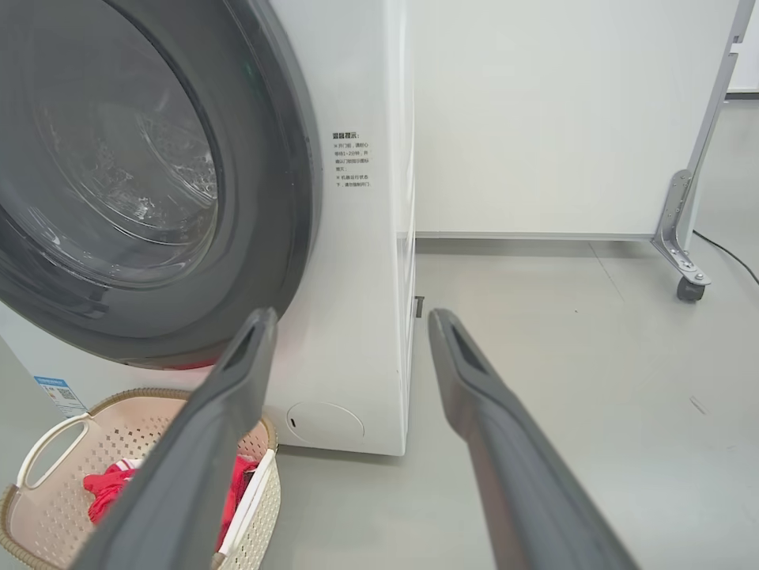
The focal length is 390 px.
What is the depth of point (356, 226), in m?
0.360
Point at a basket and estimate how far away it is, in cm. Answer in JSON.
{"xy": [43, 527], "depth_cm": 44.7}
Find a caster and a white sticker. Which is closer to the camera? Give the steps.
Caster: at (690, 290), depth ~ 77.4 cm
White sticker: at (349, 149), depth ~ 32.1 cm
Compare the depths: 32.1 < 77.4
Answer: white sticker
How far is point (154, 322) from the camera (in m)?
0.431
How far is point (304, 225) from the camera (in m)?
0.324
